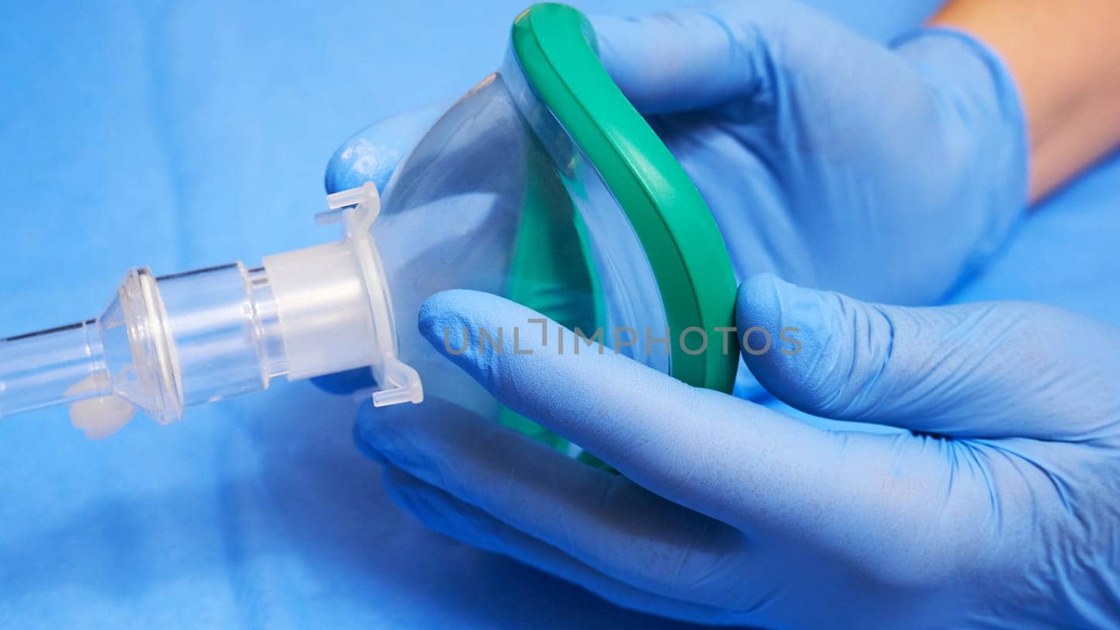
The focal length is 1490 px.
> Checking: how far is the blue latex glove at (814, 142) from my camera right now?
42.9 cm
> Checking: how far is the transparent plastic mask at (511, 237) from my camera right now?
35.7 cm
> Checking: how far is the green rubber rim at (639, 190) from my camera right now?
31.9 cm
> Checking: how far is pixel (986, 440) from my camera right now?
36.9 cm
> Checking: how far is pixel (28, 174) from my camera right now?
47.9 cm
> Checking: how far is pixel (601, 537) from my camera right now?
35.7 cm
